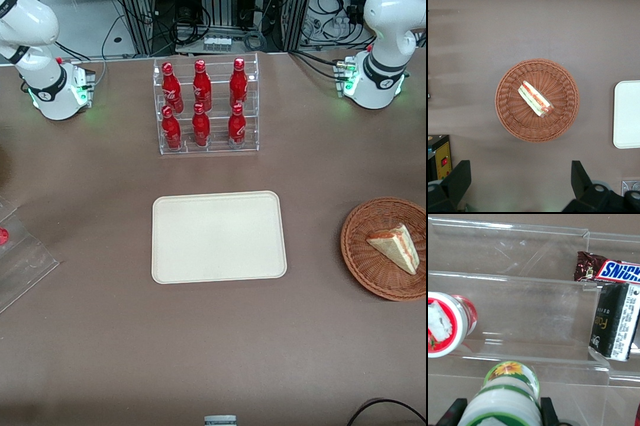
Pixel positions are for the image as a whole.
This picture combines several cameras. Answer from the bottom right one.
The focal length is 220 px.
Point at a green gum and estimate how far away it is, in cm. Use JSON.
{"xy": [504, 422], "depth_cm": 12.2}
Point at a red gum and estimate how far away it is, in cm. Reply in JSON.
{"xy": [435, 323], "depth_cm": 17.7}
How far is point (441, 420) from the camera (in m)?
0.117
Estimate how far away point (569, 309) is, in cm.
34.2
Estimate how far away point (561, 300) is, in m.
0.341
